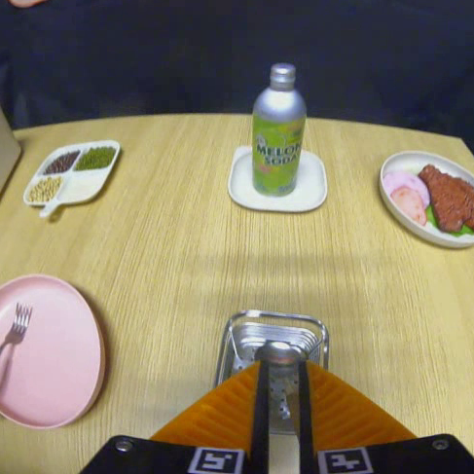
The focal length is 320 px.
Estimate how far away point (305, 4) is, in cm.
41.8
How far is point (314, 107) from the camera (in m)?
0.63
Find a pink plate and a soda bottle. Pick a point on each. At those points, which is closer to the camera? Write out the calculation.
Pink plate: at (55, 366), depth ~ 24.8 cm
Soda bottle: at (279, 132), depth ~ 33.4 cm
Compare the depths: 24.8 < 33.4
Answer: pink plate
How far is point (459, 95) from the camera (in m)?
0.56
